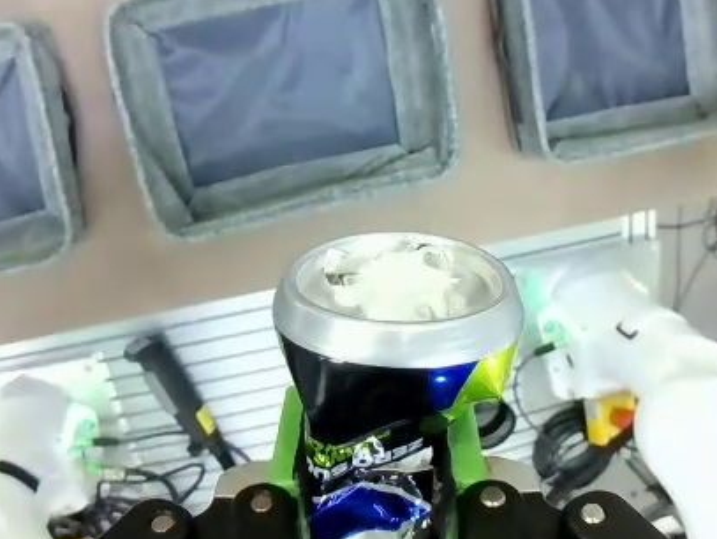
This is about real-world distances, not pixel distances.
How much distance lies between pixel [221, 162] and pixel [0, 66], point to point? 0.241 meters
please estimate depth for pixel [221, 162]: 0.602 meters
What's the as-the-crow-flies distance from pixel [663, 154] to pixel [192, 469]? 0.757 meters
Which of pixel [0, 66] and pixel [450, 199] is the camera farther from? Pixel [450, 199]
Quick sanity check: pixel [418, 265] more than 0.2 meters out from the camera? No
